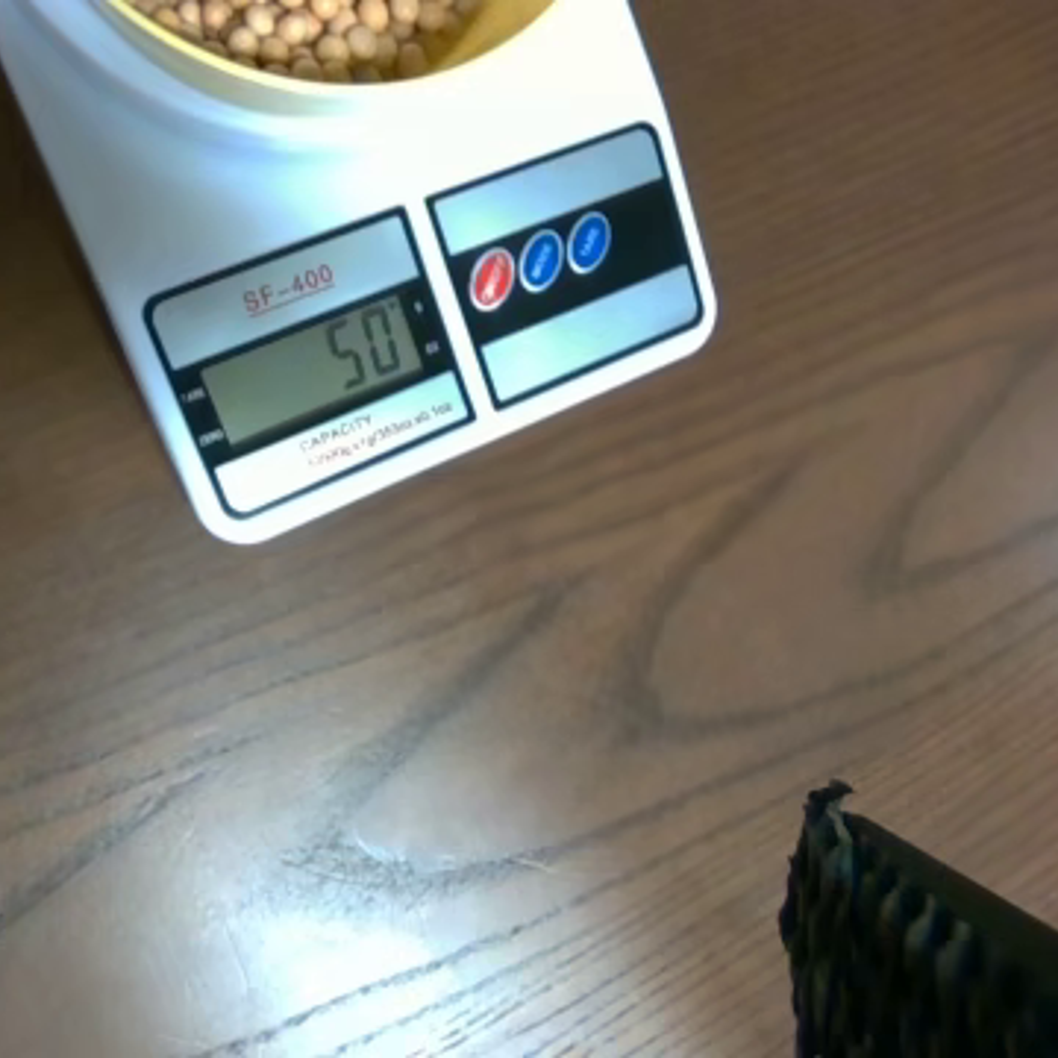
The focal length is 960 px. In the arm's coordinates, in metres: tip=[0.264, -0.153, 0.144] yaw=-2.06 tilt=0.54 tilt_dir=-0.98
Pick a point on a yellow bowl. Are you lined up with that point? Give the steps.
Yellow bowl: at (216, 74)
Spot straight below the gripper: (219, 669)
Offset right in the image ≈ -0.010 m
Offset up in the image ≈ 0.119 m
Image right, in the arm's axes = (cos(yaw), sin(yaw)) = (cos(-2.06), sin(-2.06)) = (-0.470, -0.883)
Image up, in the arm's axes = (-sin(yaw), cos(yaw)) = (0.883, -0.470)
Move = offset right × image right + offset up × image up = -0.010 × (-0.470, -0.883) + 0.119 × (0.883, -0.470) = (0.110, -0.047) m
New position = tip + move = (0.264, -0.153) + (0.110, -0.047) = (0.374, -0.200) m
Length of the move = √(0.110² + (-0.047)²) = 0.120 m
Lined up (within 0.02 m)? 0.120 ≥ 0.02, so no
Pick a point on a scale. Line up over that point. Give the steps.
Scale: at (398, 263)
Spot straight below the gripper: (219, 669)
Offset right in the image ≈ 0.038 m
Offset up in the image ≈ 0.101 m
Image right, in the arm's axes = (cos(yaw), sin(yaw)) = (cos(-2.06), sin(-2.06)) = (-0.470, -0.883)
Image up, in the arm's axes = (-sin(yaw), cos(yaw)) = (0.883, -0.470)
Move = offset right × image right + offset up × image up = 0.038 × (-0.470, -0.883) + 0.101 × (0.883, -0.470) = (0.071, -0.081) m
New position = tip + move = (0.264, -0.153) + (0.071, -0.081) = (0.335, -0.234) m
Length of the move = √(0.071² + (-0.081)²) = 0.108 m
Already lined up (within 0.02 m)? 0.108 ≥ 0.02, so no
